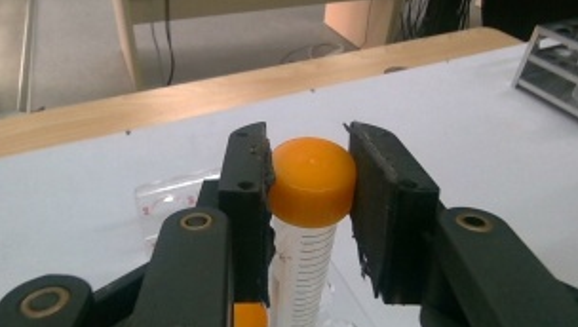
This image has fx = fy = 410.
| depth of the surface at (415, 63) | 22 in |
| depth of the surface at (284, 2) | 63 in |
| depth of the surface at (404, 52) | 23 in |
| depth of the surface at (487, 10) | 56 in |
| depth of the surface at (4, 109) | 61 in |
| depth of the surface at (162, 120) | 17 in |
